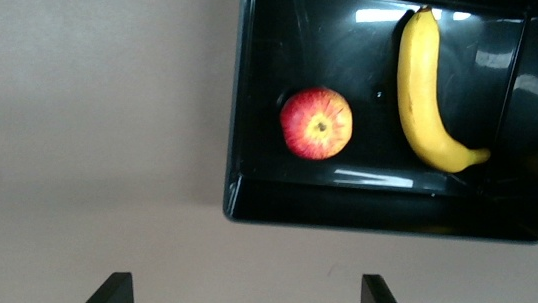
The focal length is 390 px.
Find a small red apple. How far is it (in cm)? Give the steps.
Location: (315, 118)
Endpoints: (316, 88), (316, 159)
Apparent size = 159 - 88 = 71 px
Actual size ≈ 7.1 cm
Distance = focal length · actual size / apparent size = 390 · 7.1 / 71 = 39.0 cm
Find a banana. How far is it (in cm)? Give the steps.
Location: (429, 138)
Endpoints: (402, 33), (458, 171)
Apparent size = √((458 - 402)² + (171 - 33)²) = 149 px
Actual size ≈ 16.6 cm
Distance = focal length · actual size / apparent size = 390 · 16.6 / 149 = 43.4 cm
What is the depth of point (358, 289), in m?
0.506
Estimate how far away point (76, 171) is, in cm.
44.9
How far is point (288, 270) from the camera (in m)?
0.495
